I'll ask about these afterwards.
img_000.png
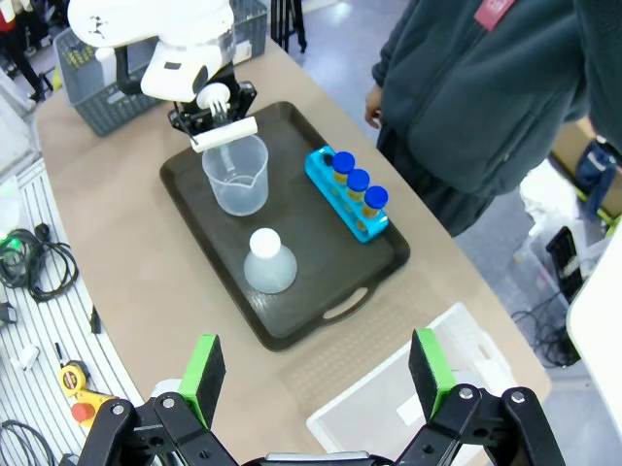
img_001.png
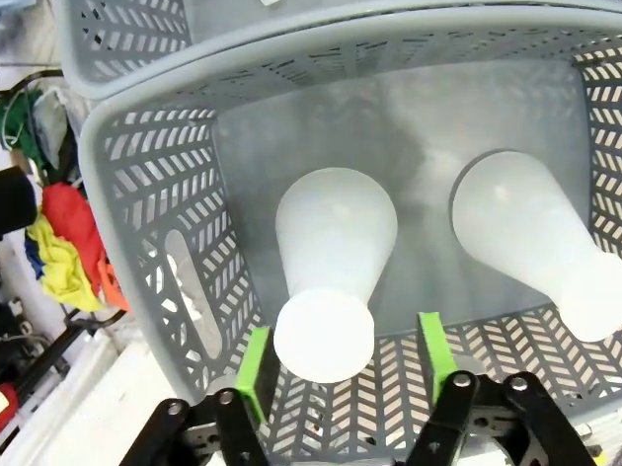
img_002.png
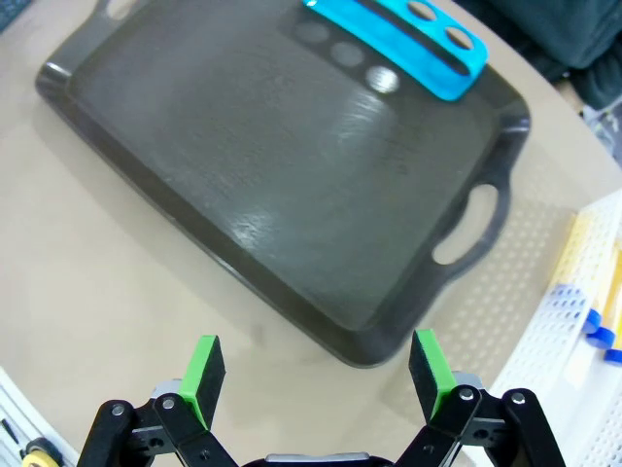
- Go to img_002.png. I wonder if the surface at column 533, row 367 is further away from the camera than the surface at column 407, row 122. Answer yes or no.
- No
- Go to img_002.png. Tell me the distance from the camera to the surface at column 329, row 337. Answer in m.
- 0.231 m
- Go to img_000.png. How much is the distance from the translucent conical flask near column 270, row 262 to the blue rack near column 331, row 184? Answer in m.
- 0.180 m
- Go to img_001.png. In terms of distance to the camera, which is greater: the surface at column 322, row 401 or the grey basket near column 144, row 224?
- The surface at column 322, row 401
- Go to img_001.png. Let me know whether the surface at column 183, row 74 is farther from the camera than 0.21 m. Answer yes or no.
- No
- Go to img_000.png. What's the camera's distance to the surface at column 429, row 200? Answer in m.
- 0.747 m
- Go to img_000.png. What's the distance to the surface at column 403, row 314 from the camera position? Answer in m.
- 0.562 m
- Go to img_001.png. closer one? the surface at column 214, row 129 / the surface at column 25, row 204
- The surface at column 214, row 129
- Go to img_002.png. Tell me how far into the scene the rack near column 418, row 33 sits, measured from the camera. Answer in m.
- 0.242 m
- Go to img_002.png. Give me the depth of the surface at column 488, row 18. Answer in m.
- 0.383 m
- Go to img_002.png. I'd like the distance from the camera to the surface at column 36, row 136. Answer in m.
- 0.248 m
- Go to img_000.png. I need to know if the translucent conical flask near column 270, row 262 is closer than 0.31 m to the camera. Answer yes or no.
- No
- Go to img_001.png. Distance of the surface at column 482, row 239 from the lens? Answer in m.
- 0.211 m
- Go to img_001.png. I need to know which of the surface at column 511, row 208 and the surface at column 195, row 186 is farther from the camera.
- The surface at column 195, row 186
